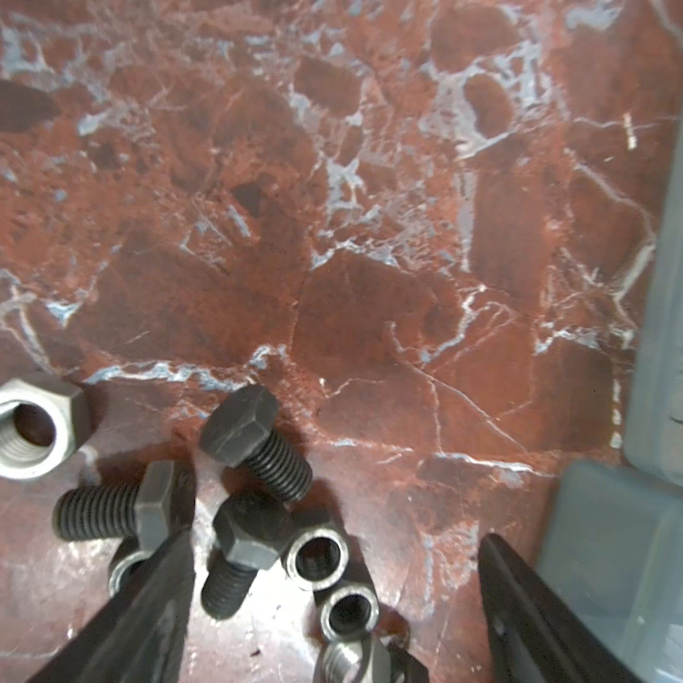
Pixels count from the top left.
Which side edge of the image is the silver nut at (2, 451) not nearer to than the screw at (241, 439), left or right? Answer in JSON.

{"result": "right"}

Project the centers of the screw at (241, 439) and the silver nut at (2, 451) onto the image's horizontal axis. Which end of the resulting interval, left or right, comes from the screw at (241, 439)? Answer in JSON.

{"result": "right"}

